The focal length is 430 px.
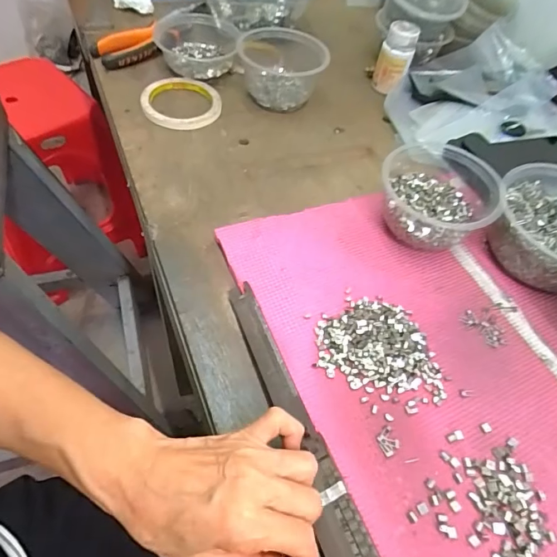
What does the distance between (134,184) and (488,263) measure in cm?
38.1

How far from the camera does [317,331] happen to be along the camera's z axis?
1.190 ft

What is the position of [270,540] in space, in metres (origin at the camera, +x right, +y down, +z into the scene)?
(-0.004, 0.144, 0.234)

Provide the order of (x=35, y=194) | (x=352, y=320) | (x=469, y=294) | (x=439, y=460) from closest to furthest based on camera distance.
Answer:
(x=439, y=460) < (x=352, y=320) < (x=469, y=294) < (x=35, y=194)

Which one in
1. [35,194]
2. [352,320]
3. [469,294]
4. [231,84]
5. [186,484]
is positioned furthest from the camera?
[35,194]

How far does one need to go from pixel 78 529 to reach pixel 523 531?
0.39 metres

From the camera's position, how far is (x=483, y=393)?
0.35m

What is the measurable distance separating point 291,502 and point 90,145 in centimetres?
90.6

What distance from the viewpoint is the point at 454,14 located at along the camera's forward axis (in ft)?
1.87

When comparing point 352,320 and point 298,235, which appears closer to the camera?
point 352,320

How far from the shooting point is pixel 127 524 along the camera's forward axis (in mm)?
244

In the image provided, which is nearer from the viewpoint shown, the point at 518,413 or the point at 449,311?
the point at 518,413

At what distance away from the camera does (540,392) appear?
0.36m

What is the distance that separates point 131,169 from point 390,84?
0.37m

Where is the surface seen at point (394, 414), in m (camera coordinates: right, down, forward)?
(0.090, 0.106, 0.331)

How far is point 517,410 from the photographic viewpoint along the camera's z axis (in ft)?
1.13

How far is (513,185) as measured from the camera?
0.42 meters

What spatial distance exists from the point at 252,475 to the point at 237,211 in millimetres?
275

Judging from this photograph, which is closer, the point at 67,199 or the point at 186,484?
the point at 186,484

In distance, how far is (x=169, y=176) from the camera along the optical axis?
0.46m

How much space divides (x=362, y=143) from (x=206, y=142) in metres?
0.19

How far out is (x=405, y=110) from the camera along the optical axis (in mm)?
582

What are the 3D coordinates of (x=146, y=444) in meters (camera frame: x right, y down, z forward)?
(-0.083, 0.105, 0.269)
